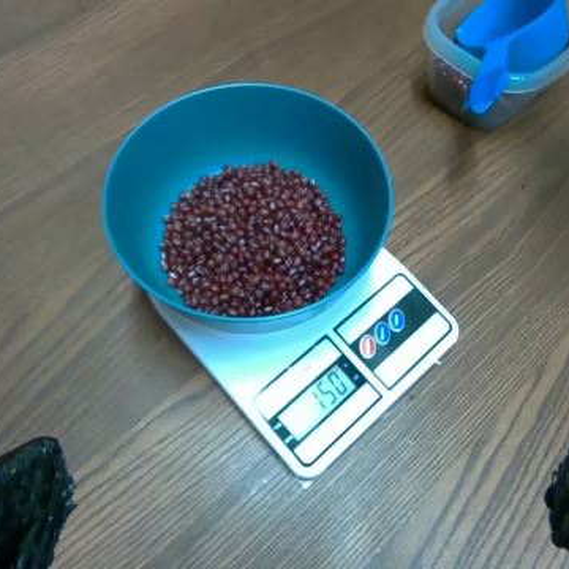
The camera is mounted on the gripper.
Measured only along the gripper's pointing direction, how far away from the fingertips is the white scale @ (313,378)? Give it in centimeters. 20.4 centimeters
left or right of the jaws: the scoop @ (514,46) right
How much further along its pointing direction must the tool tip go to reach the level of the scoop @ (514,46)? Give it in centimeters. 37.0 centimeters
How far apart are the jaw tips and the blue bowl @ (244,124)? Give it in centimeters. 30.1 centimeters
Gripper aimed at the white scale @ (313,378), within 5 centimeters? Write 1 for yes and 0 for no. 0
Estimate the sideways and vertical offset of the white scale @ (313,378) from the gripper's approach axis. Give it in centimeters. 0.5 centimeters to the left; 12.9 centimeters down
